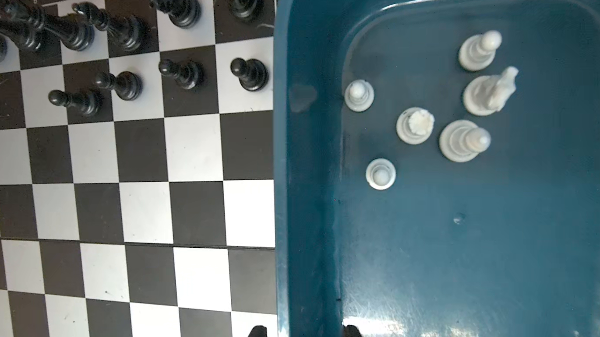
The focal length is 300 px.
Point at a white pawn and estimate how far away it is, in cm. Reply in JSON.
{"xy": [478, 51], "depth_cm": 14.2}
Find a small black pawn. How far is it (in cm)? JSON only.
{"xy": [250, 69], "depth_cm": 14.3}
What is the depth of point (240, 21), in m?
0.159
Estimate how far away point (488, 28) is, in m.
0.147
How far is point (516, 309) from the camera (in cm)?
15.6
